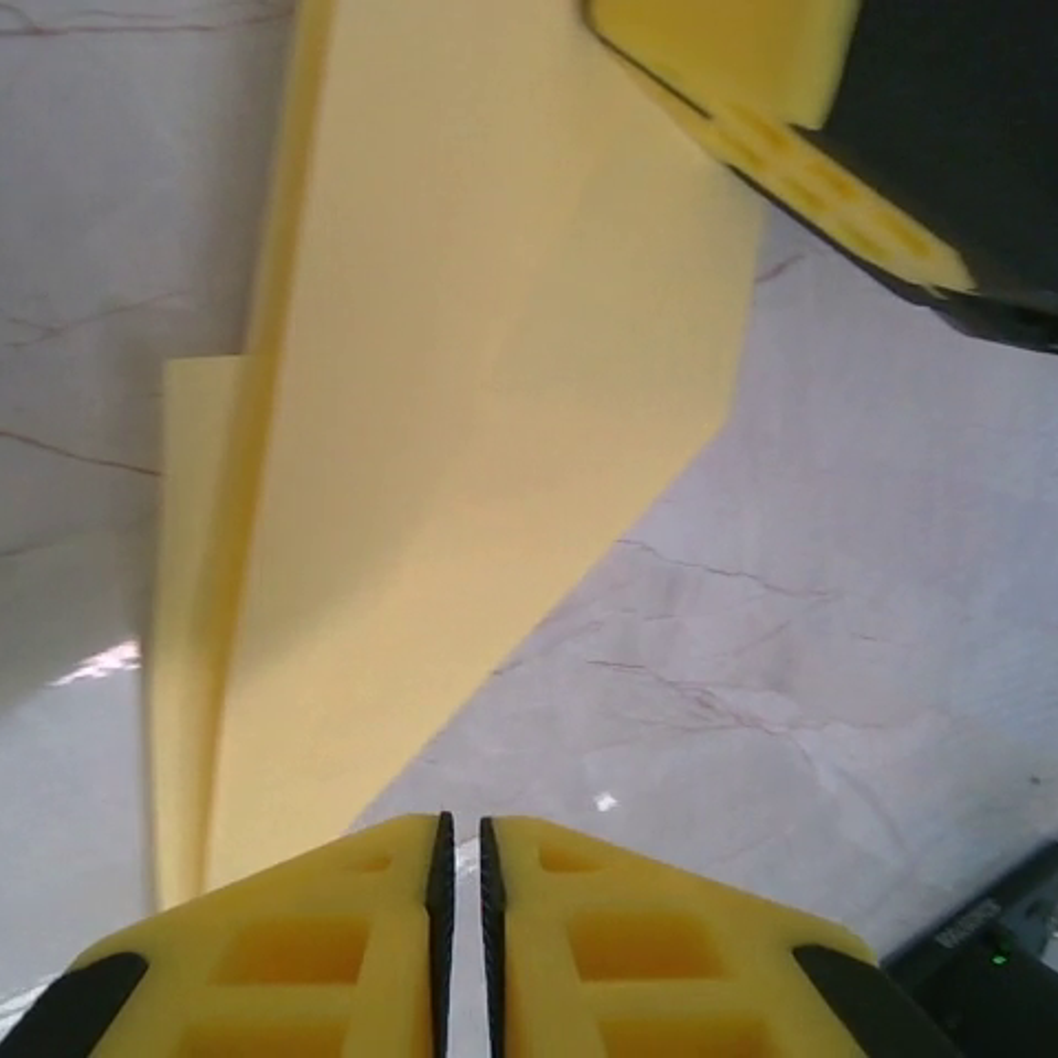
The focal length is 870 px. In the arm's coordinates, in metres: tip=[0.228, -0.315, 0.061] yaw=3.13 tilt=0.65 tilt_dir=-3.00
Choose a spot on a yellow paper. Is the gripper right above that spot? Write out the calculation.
Yellow paper: at (503, 296)
Going straight down, the gripper lands at: (283, 689)
Error right in the image ≈ 0.039 m
Error up in the image ≈ 0.053 m
Image right, in the arm's axes = (cos(yaw), sin(yaw)) = (cos(3.13), sin(3.13)) = (-1.000, 0.012)
Image up, in the arm's axes = (-sin(yaw), cos(yaw)) = (-0.012, -1.000)
Move = error right × image right + error up × image up = 0.039 × (-1.000, 0.012) + 0.053 × (-0.012, -1.000) = (-0.040, -0.053) m
New position = tip + move = (0.228, -0.315) + (-0.040, -0.053) = (0.188, -0.368) m
Distance to move = √((-0.040)² + (-0.053)²) = 0.066 m
Lined up (within 0.02 m)? 0.066 ≥ 0.02, so no
